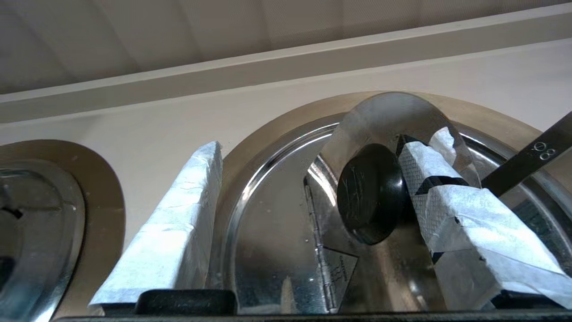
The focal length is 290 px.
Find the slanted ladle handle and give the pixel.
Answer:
[527,157]

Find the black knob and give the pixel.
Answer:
(369,192)

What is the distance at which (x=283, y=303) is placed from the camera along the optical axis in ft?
0.557

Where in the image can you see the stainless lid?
(267,232)
